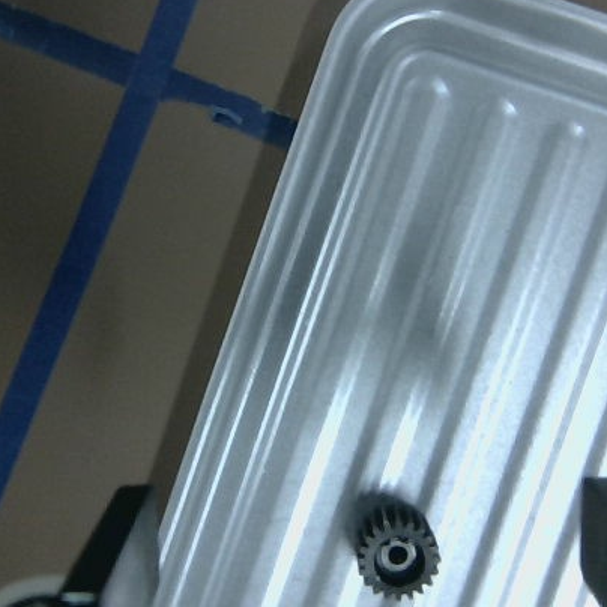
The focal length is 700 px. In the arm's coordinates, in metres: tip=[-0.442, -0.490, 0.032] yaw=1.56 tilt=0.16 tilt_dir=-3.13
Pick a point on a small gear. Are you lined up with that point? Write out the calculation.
Small gear: pixel (397, 553)
Spot straight below the gripper: (357, 464)
Error right in the image ~ 0.009 m
Error up in the image ~ -0.021 m
Image right, in the arm's axes = (cos(yaw), sin(yaw)) = (cos(1.56), sin(1.56)) = (0.011, 1.000)
Image up, in the arm's axes = (-sin(yaw), cos(yaw)) = (-1.000, 0.011)
Move = error right * image right + error up * image up = 0.009 * (0.011, 1.000) + (-0.021) * (-1.000, 0.011) = (0.021, 0.009) m
New position = tip + move = (-0.442, -0.490) + (0.021, 0.009) = (-0.421, -0.481) m
Distance to move = sqrt(0.021**2 + 0.009**2) = 0.023 m
Lined up (within 0.02 m)? 0.023 >= 0.02, so no
